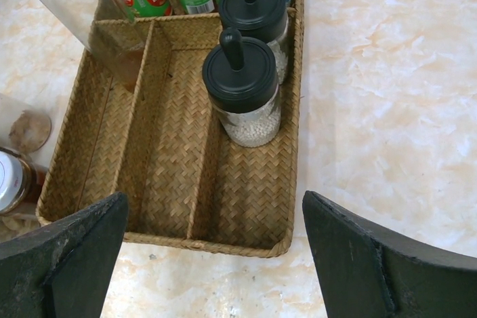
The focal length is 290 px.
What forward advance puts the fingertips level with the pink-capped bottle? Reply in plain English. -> To be level with the pink-capped bottle, the gripper must still advance 17.7 cm.
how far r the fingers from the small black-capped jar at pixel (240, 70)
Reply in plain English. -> From the end effector fingertips to the small black-capped jar at pixel (240, 70) it is 12.8 cm.
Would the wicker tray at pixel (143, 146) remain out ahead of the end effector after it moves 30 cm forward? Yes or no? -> No
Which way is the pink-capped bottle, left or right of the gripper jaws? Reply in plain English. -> To grasp the pink-capped bottle, the jaws have to slide left.
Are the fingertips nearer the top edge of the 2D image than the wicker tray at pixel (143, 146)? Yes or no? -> No.
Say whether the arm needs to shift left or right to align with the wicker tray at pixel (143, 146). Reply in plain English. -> From the hand's current position, the wicker tray at pixel (143, 146) is to the left.
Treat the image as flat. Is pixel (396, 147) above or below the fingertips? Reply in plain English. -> Pixel (396, 147) appears above the fingertips in the image.
